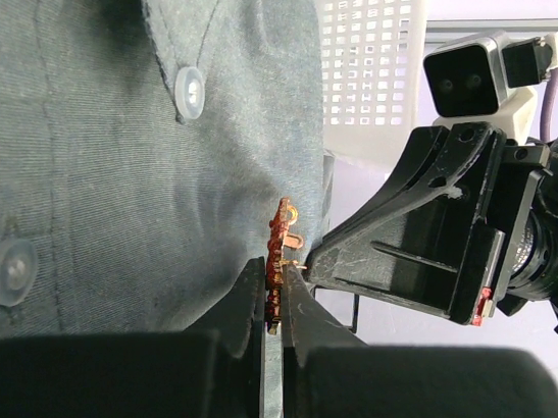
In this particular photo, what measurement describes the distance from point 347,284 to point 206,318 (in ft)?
0.319

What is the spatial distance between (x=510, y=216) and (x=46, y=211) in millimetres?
196

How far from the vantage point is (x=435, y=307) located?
0.190 m

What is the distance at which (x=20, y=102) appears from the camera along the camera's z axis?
69 millimetres

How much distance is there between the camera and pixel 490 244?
18.7 centimetres

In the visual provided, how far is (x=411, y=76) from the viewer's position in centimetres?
34.5

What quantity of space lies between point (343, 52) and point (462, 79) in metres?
0.169

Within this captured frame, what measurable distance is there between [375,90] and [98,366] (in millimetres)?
363

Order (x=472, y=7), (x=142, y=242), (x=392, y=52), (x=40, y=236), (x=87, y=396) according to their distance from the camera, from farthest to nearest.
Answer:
(x=472, y=7) → (x=392, y=52) → (x=142, y=242) → (x=40, y=236) → (x=87, y=396)

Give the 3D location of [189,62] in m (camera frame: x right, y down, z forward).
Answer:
(-0.022, -0.036, 0.100)

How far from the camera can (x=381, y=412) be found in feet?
0.111

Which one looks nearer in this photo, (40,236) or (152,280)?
(40,236)

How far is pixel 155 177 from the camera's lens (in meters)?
0.110

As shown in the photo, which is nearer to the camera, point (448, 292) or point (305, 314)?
point (305, 314)

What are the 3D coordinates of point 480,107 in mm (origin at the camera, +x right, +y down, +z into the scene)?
(117, -59, 230)

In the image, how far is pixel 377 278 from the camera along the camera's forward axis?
185 millimetres

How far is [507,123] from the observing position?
21.7 cm

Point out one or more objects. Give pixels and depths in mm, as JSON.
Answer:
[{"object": "brooch", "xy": [279, 248], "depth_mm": 130}, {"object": "shirt", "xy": [106, 155], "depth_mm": 93}]
